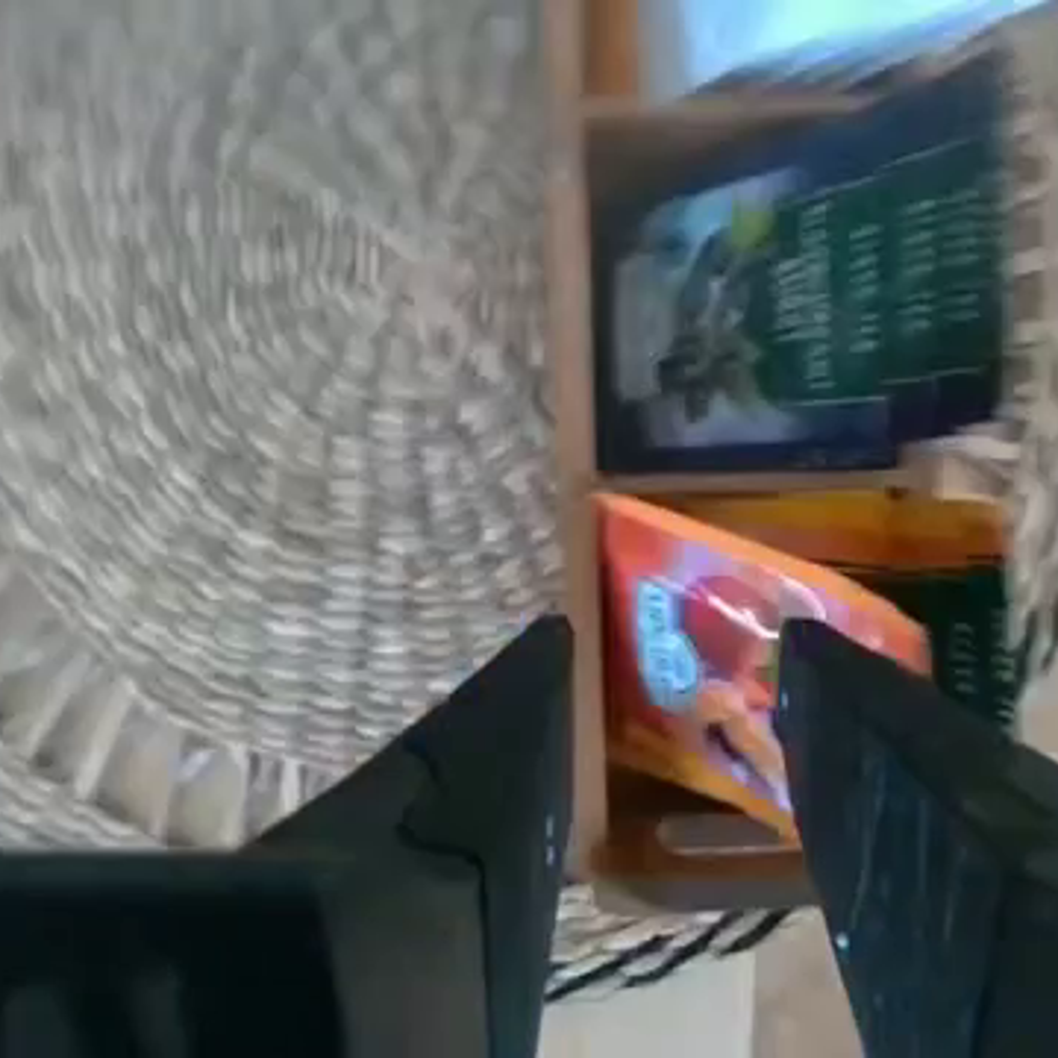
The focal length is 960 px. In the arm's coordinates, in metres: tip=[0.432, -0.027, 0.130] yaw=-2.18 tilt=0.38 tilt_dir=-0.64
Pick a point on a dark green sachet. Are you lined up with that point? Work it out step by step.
Dark green sachet: at (830, 301)
Going straight down, the gripper lands at: (640, 634)
Error right in the image ≈ 0.035 m
Error up in the image ≈ 0.065 m
Image right, in the arm's axes = (cos(yaw), sin(yaw)) = (cos(-2.18), sin(-2.18)) = (-0.572, -0.820)
Image up, in the arm's axes = (-sin(yaw), cos(yaw)) = (0.820, -0.572)
Move = error right · image right + error up · image up = 0.035 · (-0.572, -0.820) + 0.065 · (0.820, -0.572) = (0.033, -0.066) m
Target = tip + move = (0.432, -0.027) + (0.033, -0.066) = (0.465, -0.093) m
Length of the move = √(0.033² + (-0.066)²) = 0.074 m
Lined up (within 0.02 m)? 0.074 ≥ 0.02, so no
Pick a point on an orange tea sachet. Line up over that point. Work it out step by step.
Orange tea sachet: at (745, 674)
Going straight down, the gripper lands at: (640, 634)
Error right in the image ≈ 0.019 m
Error up in the image ≈ -0.006 m
Image right, in the arm's axes = (cos(yaw), sin(yaw)) = (cos(-2.18), sin(-2.18)) = (-0.572, -0.820)
Image up, in the arm's axes = (-sin(yaw), cos(yaw)) = (0.820, -0.572)
Move = error right · image right + error up · image up = 0.019 · (-0.572, -0.820) + (-0.006) · (0.820, -0.572) = (-0.016, -0.012) m
Target = tip + move = (0.432, -0.027) + (-0.016, -0.012) = (0.416, -0.039) m
Length of the move = √((-0.016)² + (-0.012)²) = 0.02000 m
Already lined up (within 0.02 m)? 0.02000 ≥ 0.02, so no
